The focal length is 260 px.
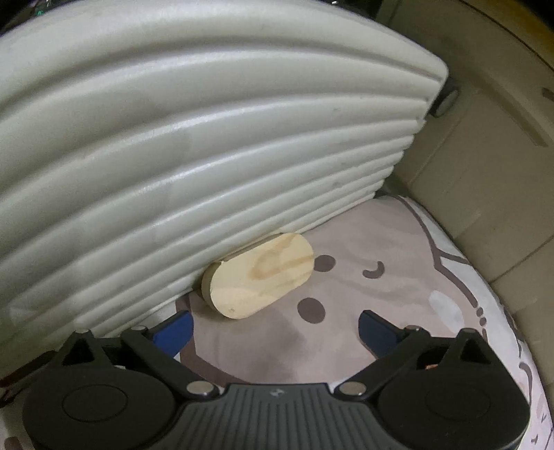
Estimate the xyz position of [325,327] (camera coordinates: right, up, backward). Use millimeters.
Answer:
(39, -61, -204)

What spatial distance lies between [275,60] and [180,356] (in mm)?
183

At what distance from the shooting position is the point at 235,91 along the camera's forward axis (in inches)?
3.28

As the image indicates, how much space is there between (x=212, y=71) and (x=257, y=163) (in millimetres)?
63

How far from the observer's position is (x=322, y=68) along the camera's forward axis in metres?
0.095

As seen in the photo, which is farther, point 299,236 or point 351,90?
point 299,236

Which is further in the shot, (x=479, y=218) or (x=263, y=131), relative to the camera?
(x=479, y=218)

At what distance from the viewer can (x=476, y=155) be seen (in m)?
0.241

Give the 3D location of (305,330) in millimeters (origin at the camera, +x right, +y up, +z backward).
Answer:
(22, -61, -199)

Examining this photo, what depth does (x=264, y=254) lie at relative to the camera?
193mm

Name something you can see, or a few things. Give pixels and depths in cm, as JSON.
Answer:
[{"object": "oval wooden block", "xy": [259, 280], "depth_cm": 19.0}, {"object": "ribbed white case", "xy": [208, 138], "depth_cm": 9.6}, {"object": "cartoon-printed mat", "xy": [398, 242], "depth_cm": 28.2}]

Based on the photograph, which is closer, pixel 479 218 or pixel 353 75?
pixel 353 75

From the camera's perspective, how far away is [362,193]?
285mm

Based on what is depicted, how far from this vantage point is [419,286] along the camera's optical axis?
0.256 metres

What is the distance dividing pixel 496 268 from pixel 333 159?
1.015 ft

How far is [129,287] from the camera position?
143 millimetres

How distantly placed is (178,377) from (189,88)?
0.091m

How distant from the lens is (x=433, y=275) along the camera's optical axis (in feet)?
0.883
